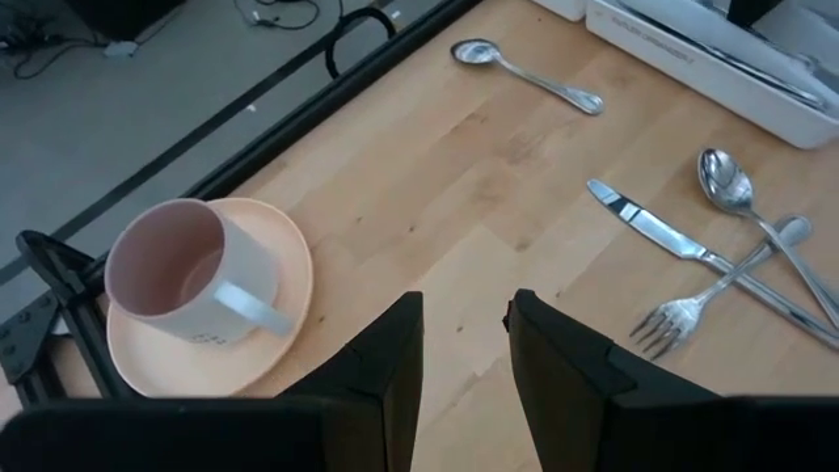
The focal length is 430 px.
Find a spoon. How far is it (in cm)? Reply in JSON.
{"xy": [473, 51], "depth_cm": 46.2}
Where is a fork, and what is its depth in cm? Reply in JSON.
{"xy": [674, 319], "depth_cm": 31.9}
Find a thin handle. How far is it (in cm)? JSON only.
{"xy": [234, 296], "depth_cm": 28.8}
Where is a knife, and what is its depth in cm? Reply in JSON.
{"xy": [627, 210], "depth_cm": 36.3}
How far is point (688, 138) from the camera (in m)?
0.39
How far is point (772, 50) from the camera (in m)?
0.38
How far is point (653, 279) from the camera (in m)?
0.34
